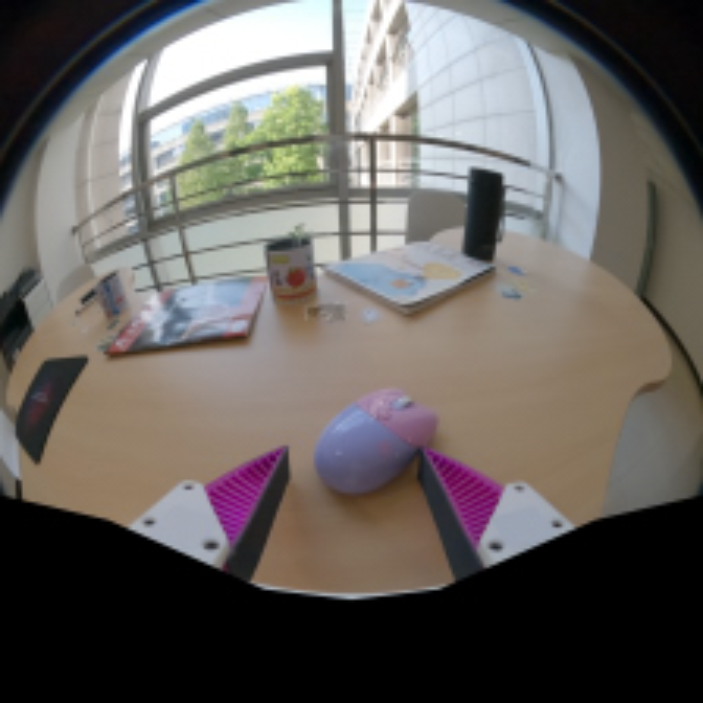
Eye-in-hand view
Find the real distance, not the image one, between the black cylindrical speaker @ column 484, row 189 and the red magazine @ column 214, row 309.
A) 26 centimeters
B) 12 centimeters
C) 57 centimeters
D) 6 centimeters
C
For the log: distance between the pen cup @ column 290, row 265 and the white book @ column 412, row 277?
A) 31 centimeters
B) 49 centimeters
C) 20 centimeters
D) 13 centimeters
C
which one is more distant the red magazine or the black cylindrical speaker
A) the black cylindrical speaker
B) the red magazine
A
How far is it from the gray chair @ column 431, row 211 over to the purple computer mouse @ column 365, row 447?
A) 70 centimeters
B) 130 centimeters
B
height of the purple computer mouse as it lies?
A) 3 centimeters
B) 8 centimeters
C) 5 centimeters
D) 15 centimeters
C
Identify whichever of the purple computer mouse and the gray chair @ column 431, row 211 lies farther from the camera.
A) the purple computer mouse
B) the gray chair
B
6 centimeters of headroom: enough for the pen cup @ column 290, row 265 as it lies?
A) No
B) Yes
A
